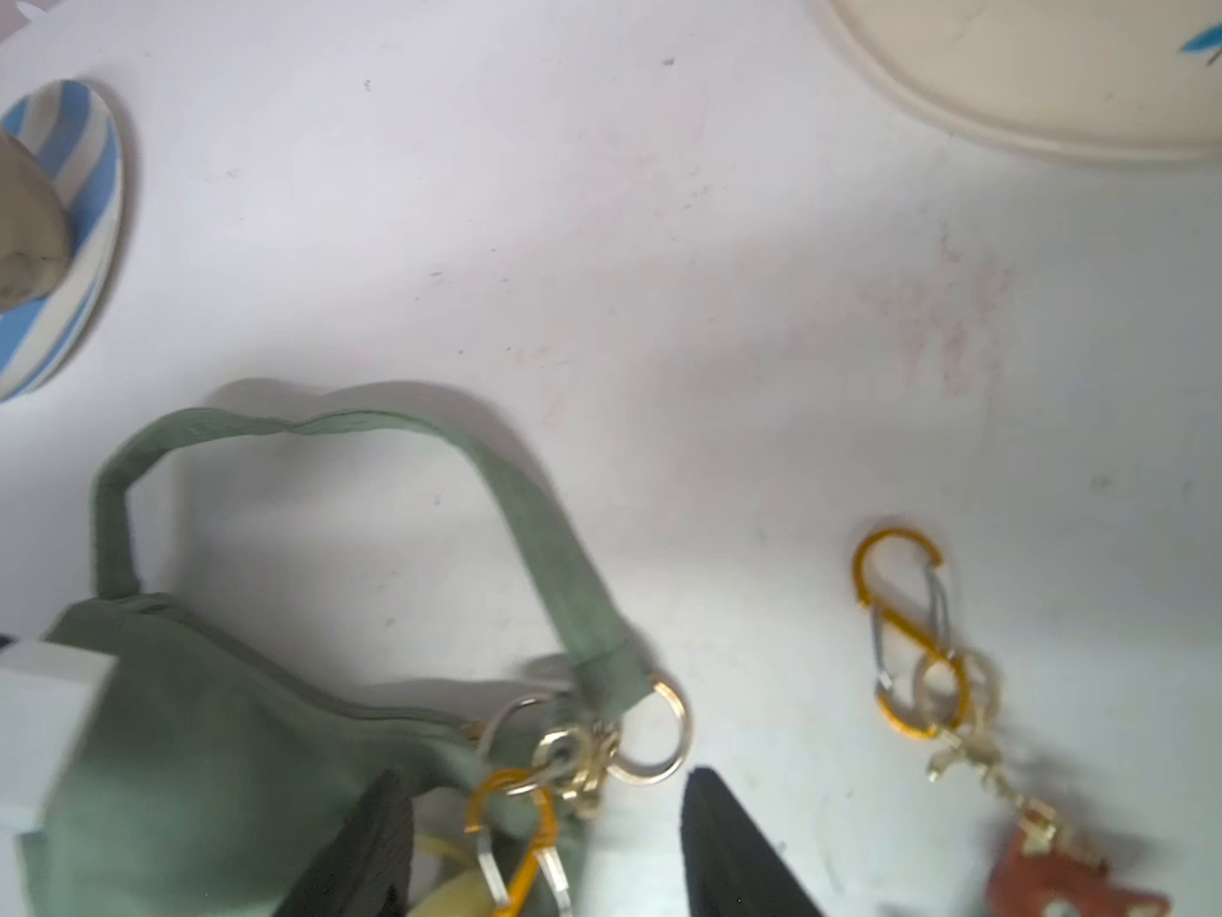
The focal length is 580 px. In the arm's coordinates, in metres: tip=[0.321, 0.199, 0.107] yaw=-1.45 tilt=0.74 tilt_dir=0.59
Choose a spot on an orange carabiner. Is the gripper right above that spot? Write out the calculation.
Orange carabiner: pixel (887, 616)
Spot straight below the gripper: (663, 695)
Offset right in the picture ≈ 0.065 m
Offset up in the picture ≈ 0.025 m
Picture right, in the arm's axes = (cos(yaw), sin(yaw)) = (cos(-1.45), sin(-1.45)) = (0.121, -0.993)
Picture up, in the arm's axes = (-sin(yaw), cos(yaw)) = (0.993, 0.121)
Move = offset right * picture right + offset up * picture up = 0.065 * (0.121, -0.993) + 0.025 * (0.993, 0.121) = (0.033, -0.062) m
Goal = tip + move = (0.321, 0.199) + (0.033, -0.062) = (0.354, 0.137) m
Length of the move = sqrt(0.033^2 + (-0.062)^2) = 0.070 m
Lined up (within 0.02 m)? 0.070 >= 0.02, so no
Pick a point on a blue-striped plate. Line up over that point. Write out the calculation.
Blue-striped plate: pixel (1, 355)
Spot straight below the gripper: (663, 695)
Offset right in the picture ≈ -0.409 m
Offset up in the picture ≈ 0.160 m
Picture right, in the arm's axes = (cos(yaw), sin(yaw)) = (cos(-1.45), sin(-1.45)) = (0.121, -0.993)
Picture up, in the arm's axes = (-sin(yaw), cos(yaw)) = (0.993, 0.121)
Move = offset right * picture right + offset up * picture up = -0.409 * (0.121, -0.993) + 0.160 * (0.993, 0.121) = (0.109, 0.425) m
Goal = tip + move = (0.321, 0.199) + (0.109, 0.425) = (0.430, 0.624) m
Length of the move = sqrt(0.109^2 + 0.425^2) = 0.439 m
Lined up before the move (within 0.02 m)? 0.439 >= 0.02, so no
